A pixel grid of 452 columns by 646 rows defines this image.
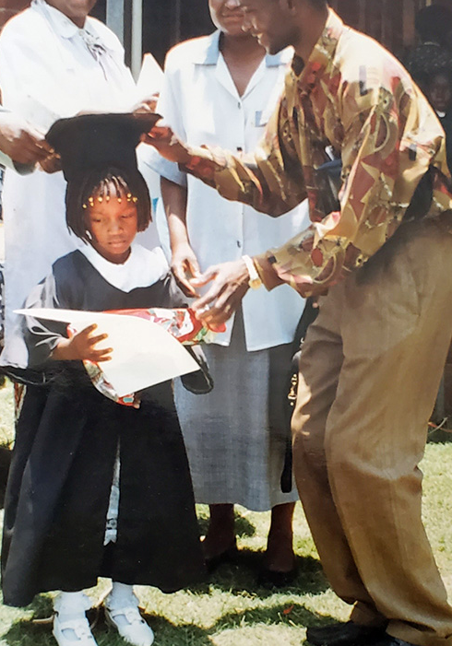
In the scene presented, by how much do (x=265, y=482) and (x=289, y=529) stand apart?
0.23m

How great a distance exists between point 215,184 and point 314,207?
1.14ft

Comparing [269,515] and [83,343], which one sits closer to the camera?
[83,343]

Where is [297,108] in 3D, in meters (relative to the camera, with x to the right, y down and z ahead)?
(0.23, -0.70, 3.05)

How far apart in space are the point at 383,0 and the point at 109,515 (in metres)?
1.98

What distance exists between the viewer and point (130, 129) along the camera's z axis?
10.2ft

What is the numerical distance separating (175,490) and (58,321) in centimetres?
70

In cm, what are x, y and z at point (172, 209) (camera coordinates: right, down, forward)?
(-18, -39, 321)

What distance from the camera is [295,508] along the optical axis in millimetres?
3512

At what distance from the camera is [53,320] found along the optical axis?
121 inches

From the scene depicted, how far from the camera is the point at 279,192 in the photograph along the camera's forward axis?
3.15m

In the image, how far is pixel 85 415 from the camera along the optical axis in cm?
312

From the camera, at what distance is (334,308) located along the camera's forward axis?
3.09m

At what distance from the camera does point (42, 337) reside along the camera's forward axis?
3.12 metres

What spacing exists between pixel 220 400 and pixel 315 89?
110 cm

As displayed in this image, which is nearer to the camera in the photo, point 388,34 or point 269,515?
point 388,34

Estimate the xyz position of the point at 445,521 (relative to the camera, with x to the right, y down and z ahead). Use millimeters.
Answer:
(771, 698, 3332)

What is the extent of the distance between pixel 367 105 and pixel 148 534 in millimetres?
1569

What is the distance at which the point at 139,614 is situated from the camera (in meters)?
3.21

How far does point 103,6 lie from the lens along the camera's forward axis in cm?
317
